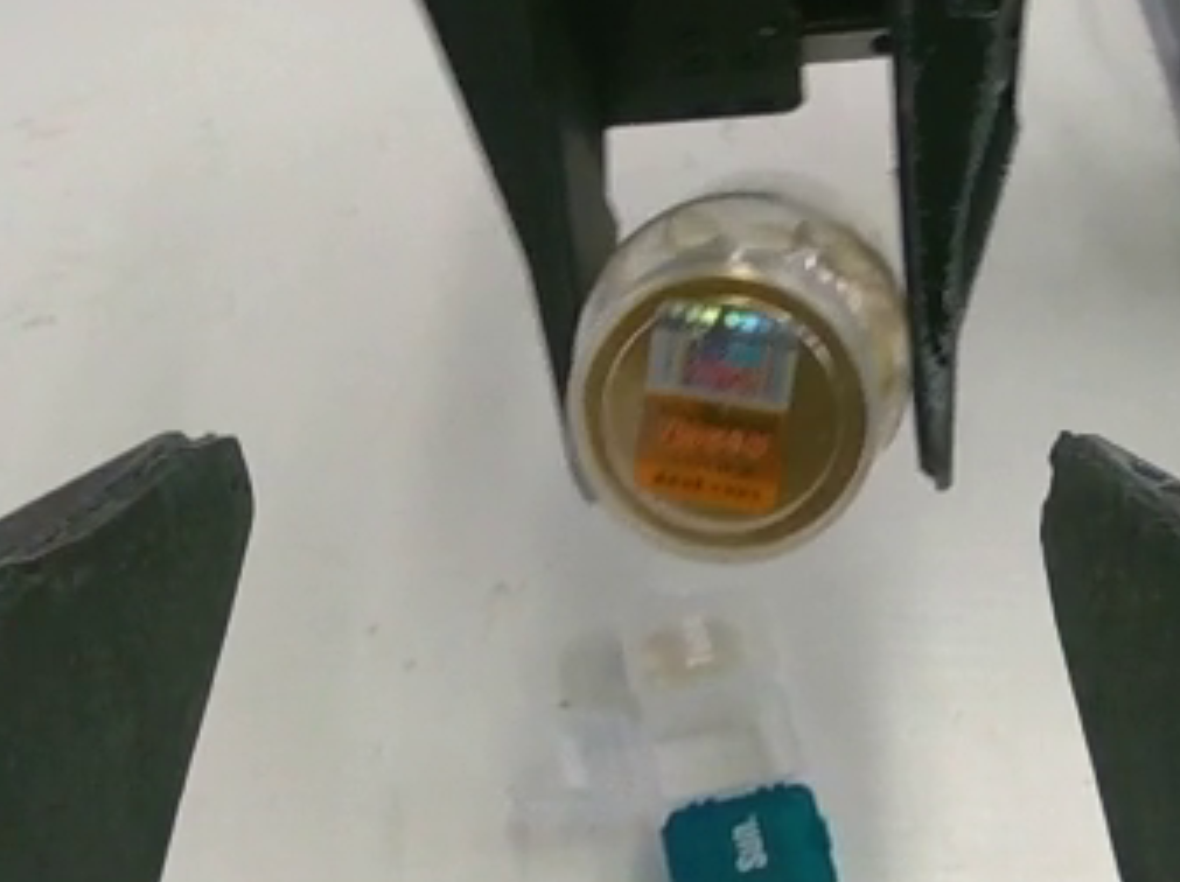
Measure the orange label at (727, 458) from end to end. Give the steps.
Real span ≈ 1.8 cm
Edges: (639, 445), (777, 466)
Span in pixels = √((777 - 639)² + (466 - 445)²) = 140 px
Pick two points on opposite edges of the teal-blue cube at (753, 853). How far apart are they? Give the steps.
Real span ≈ 4.0 cm
Edges: (669, 873), (829, 837)
Span in pixels = √((829 - 669)² + (873 - 837)²) = 164 px
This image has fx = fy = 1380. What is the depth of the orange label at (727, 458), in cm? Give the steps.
Depth = focal length × real span / span in pixels = 1380 × 1.8 / 140 = 17.7 cm
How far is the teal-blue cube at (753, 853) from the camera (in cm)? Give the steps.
Depth = focal length × real span / span in pixels = 1380 × 4.0 / 164 = 33.7 cm
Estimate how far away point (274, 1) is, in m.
0.59
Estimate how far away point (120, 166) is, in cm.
53.7
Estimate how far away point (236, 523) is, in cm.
15.0
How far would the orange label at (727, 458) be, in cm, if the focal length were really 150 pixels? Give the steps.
Depth = focal length × real span / span in pixels = 150 × 1.8 / 140 = 1.9 cm
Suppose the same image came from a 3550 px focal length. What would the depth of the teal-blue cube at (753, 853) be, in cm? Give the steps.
Depth = focal length × real span / span in pixels = 3550 × 4.0 / 164 = 86.6 cm
